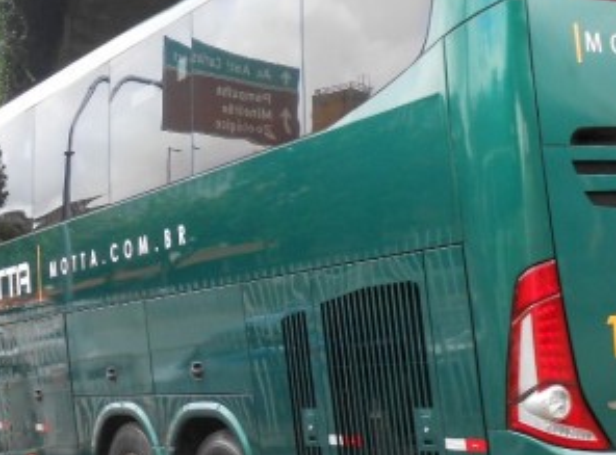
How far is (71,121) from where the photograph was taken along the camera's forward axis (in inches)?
318

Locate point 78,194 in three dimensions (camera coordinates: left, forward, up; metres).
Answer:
(1.71, 7.84, 0.25)

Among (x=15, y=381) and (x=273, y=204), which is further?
(x=15, y=381)

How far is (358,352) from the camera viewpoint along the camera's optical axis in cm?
509

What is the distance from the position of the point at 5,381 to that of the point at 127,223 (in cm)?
281

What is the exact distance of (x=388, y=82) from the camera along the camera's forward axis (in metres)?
4.91

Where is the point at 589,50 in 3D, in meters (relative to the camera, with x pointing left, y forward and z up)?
(-1.31, 4.52, 0.82)

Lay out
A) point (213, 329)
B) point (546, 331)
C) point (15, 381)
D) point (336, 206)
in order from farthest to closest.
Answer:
point (15, 381) > point (213, 329) > point (336, 206) > point (546, 331)

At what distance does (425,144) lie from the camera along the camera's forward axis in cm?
466

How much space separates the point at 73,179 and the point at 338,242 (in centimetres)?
336

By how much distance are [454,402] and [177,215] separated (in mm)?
2663

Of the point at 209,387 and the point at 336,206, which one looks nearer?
the point at 336,206

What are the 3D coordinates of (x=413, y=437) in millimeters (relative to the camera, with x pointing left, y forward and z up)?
(-504, 4758, -1008)

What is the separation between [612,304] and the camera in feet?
14.5

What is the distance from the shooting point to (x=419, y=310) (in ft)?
15.5

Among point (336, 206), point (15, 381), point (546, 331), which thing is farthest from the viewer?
point (15, 381)

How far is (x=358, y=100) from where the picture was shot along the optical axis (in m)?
5.10

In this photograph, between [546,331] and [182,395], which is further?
[182,395]

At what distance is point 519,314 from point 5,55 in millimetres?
10525

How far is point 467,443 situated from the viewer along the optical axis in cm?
447

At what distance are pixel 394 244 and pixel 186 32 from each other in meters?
2.61

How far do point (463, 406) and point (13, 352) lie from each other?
18.1ft

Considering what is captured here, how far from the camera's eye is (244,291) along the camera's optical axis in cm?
594
